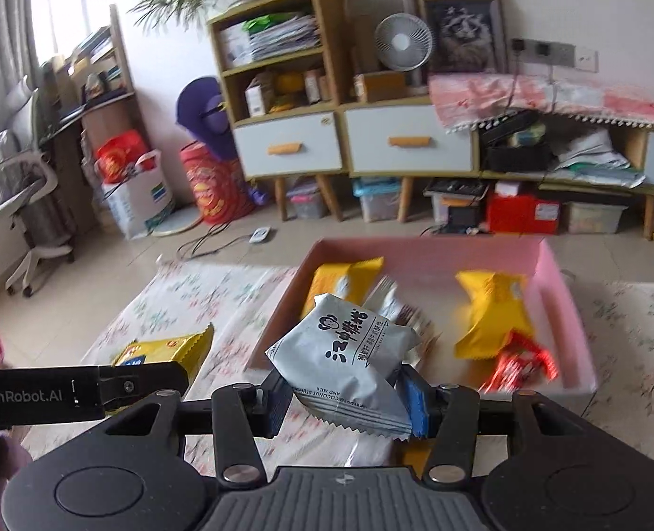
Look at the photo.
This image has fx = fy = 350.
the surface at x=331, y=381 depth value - 11.7 centimetres.
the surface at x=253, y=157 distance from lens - 114.6 centimetres.
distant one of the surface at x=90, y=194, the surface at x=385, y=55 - The surface at x=90, y=194.
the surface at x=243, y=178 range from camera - 138.3 centimetres.
